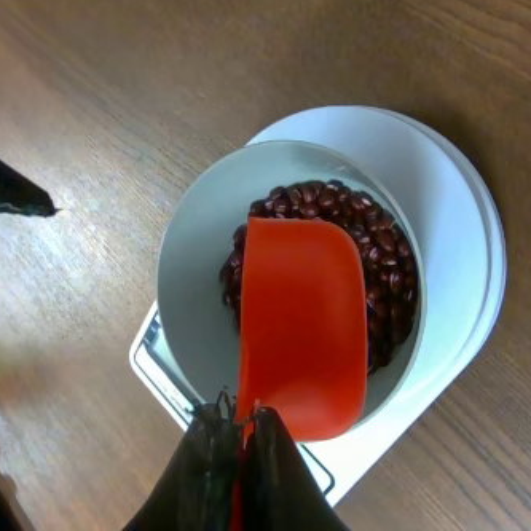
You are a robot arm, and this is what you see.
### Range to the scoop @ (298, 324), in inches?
approximately 4.6 inches

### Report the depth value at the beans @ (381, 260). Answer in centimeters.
approximately 21.9 centimeters

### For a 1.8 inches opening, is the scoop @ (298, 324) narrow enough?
yes

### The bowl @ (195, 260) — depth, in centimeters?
approximately 25.0 centimeters

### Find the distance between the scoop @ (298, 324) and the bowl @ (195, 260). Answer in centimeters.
approximately 13.9 centimeters

